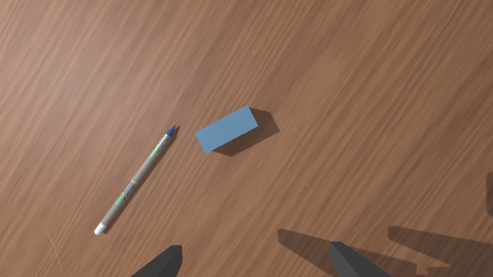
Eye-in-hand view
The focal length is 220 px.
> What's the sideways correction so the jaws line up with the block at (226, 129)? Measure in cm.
left 2.4 centimetres
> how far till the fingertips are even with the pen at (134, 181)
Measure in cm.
7.3 centimetres
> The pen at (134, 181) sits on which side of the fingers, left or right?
left
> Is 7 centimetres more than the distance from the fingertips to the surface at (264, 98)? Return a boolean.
false
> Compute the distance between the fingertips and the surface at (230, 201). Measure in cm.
8.4 centimetres
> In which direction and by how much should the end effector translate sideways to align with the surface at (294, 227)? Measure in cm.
right 4.1 centimetres
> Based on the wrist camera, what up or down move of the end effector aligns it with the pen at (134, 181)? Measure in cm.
up 2.5 centimetres
